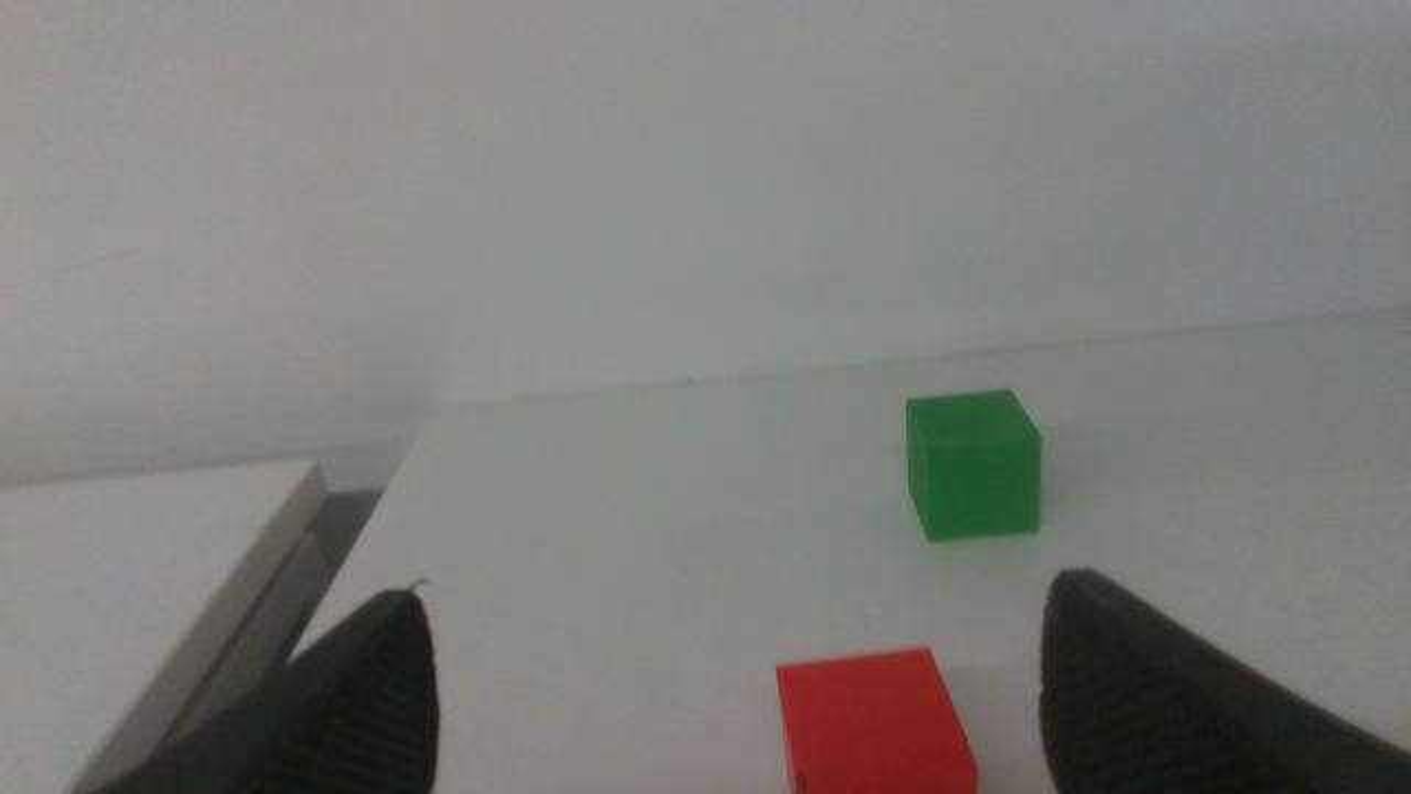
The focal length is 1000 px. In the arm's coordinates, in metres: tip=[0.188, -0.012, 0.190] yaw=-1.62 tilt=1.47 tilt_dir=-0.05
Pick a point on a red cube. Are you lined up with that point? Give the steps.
Red cube: pixel (876, 722)
Going straight down, the gripper lands: below the image
Error right in the image ≈ 0.039 m
Error up in the image ≈ 0.133 m
Image right, in the arm's axes = (cos(yaw), sin(yaw)) = (cos(-1.62), sin(-1.62)) = (-0.049, -0.999)
Image up, in the arm's axes = (-sin(yaw), cos(yaw)) = (0.999, -0.049)
Move = error right × image right + error up × image up = 0.039 × (-0.049, -0.999) + 0.133 × (0.999, -0.049) = (0.131, -0.045) m
New position = tip + move = (0.188, -0.012) + (0.131, -0.045) = (0.319, -0.057) m
Length of the move = √(0.131² + (-0.045)²) = 0.139 m
Lined up (within 0.02 m)? 0.139 ≥ 0.02, so no
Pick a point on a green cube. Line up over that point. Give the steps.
Green cube: pixel (973, 462)
Going straight down, the gripper lands: below the image
Error right in the image ≈ 0.109 m
Error up in the image ≈ 0.296 m
Image right, in the arm's axes = (cos(yaw), sin(yaw)) = (cos(-1.62), sin(-1.62)) = (-0.049, -0.999)
Image up, in the arm's axes = (-sin(yaw), cos(yaw)) = (0.999, -0.049)
Move = error right × image right + error up × image up = 0.109 × (-0.049, -0.999) + 0.296 × (0.999, -0.049) = (0.290, -0.123) m
New position = tip + move = (0.188, -0.012) + (0.290, -0.123) = (0.478, -0.135) m
Length of the move = √(0.290² + (-0.123)²) = 0.315 m
Lined up already (within 0.02 m)? 0.315 ≥ 0.02, so no
